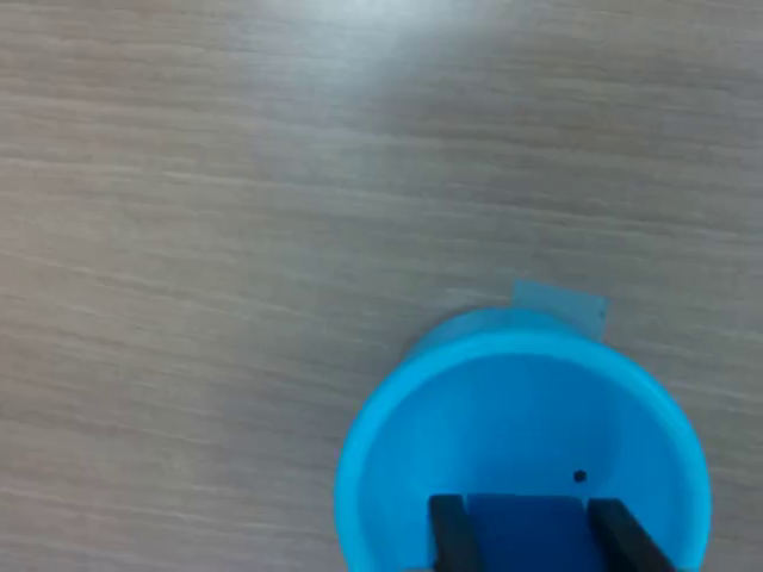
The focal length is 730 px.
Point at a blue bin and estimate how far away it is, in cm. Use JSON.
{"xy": [504, 402], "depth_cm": 26.5}
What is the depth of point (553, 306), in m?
0.261
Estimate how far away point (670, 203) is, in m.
0.250
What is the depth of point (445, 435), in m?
0.270
